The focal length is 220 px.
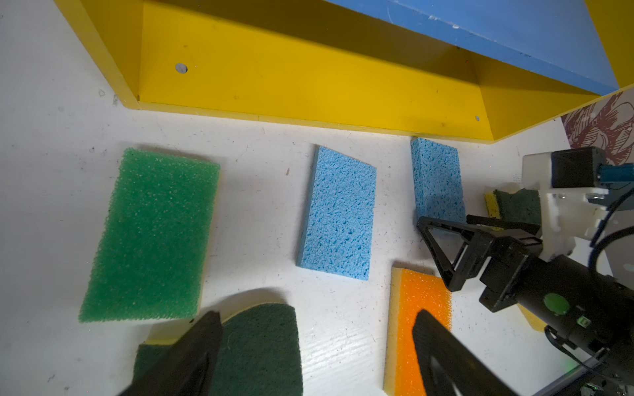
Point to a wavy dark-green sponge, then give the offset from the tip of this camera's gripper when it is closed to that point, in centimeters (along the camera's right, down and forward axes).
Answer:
[261, 342], offset (-4.1, 5.7, 7.8)

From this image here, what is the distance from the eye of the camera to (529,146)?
44.1cm

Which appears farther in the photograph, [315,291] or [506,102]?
[506,102]

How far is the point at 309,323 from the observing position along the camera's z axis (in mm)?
211

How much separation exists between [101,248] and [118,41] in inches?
5.19

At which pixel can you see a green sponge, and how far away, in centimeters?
(151, 236), 16.3 centimeters

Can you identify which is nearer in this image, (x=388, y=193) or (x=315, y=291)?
(x=315, y=291)

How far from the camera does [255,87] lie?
0.231 metres

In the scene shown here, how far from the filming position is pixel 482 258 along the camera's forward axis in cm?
20.3

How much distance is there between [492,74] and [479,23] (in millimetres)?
284

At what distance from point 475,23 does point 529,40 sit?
7.5 centimetres

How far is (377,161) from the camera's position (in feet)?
0.939

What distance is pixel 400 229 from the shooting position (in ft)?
0.907

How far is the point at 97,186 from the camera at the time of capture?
17.4cm

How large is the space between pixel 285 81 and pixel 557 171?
0.267 m

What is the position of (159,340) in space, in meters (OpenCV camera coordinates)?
(-0.117, 0.104, 0.168)

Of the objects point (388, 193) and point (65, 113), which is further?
point (388, 193)

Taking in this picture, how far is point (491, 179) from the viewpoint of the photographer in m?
0.369

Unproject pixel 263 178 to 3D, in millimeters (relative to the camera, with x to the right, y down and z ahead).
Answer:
(-53, -14, 225)
